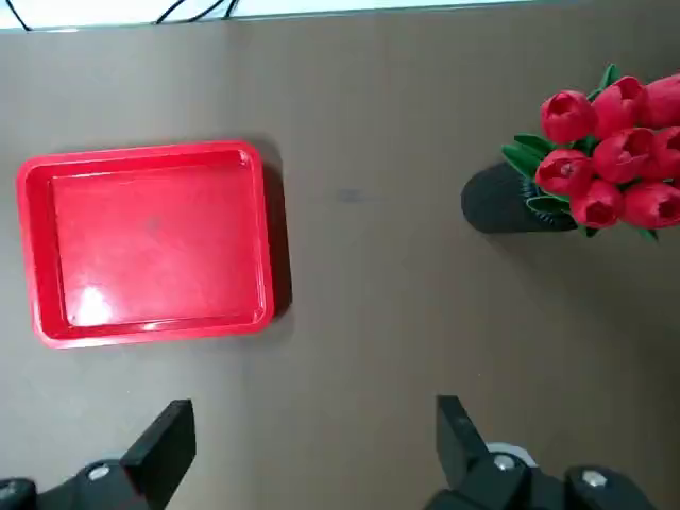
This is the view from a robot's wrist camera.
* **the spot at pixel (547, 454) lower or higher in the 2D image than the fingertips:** lower
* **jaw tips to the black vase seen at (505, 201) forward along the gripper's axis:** 31.1 centimetres
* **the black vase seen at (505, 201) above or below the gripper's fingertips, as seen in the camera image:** above
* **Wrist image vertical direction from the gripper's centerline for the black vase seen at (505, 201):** up
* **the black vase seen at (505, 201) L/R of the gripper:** right
